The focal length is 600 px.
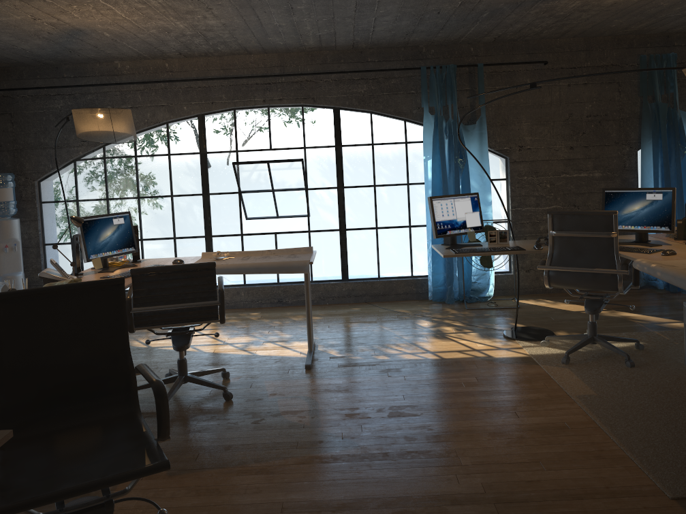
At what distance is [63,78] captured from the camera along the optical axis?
18.9 feet

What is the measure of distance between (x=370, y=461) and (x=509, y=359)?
5.50 feet

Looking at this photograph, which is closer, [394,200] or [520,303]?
[520,303]

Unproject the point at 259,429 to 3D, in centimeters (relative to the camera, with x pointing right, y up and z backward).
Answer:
(-45, -92, -332)

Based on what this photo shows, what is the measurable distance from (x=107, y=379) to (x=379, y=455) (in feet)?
4.38

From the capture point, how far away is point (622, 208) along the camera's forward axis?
424 centimetres

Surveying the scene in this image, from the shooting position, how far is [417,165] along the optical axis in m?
17.6

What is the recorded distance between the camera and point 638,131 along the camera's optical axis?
584cm

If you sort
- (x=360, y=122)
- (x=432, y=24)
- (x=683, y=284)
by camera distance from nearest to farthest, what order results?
(x=683, y=284)
(x=432, y=24)
(x=360, y=122)

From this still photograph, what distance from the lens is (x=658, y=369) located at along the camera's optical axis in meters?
3.88

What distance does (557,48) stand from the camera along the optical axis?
572cm

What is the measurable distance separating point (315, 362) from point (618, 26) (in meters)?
4.03

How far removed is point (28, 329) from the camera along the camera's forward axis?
213cm

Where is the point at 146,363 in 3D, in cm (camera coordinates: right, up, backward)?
(-145, -78, -453)

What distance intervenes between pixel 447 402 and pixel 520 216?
9.69 ft

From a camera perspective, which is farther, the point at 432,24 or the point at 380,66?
the point at 380,66

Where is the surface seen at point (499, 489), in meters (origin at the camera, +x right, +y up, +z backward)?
(0.65, -0.97, -2.63)

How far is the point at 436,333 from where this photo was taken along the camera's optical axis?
4902 mm

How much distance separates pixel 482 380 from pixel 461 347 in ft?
2.25

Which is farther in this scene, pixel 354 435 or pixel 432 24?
pixel 432 24

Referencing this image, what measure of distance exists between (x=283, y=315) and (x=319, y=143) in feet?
46.7

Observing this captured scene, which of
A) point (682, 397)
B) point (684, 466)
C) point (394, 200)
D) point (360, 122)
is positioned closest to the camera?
point (684, 466)

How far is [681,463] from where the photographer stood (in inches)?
108
